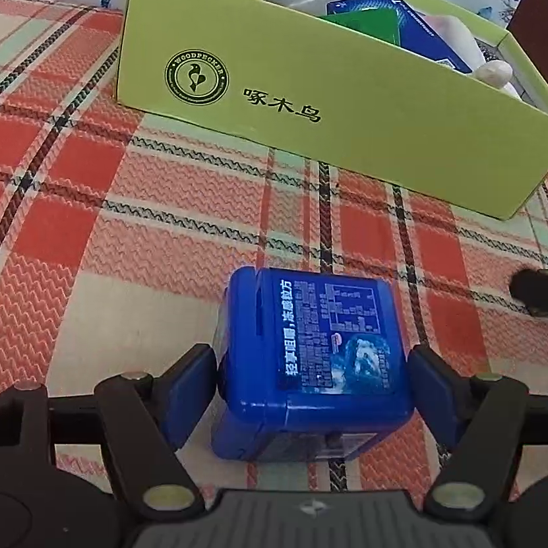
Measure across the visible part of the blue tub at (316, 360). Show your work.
True size ≈ 5.3 cm
Edges: (218, 362), (407, 371)
Apparent size = √((407 - 218)² + (371 - 362)²) = 189 px
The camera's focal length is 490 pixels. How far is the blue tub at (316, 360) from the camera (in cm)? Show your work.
Depth = focal length × true size / apparent size = 490 × 5.3 / 189 = 13.7 cm
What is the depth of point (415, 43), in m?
0.300
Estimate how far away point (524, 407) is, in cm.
8.5
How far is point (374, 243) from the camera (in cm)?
26.5
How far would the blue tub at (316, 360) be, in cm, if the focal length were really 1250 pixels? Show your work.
Depth = focal length × true size / apparent size = 1250 × 5.3 / 189 = 35.1 cm
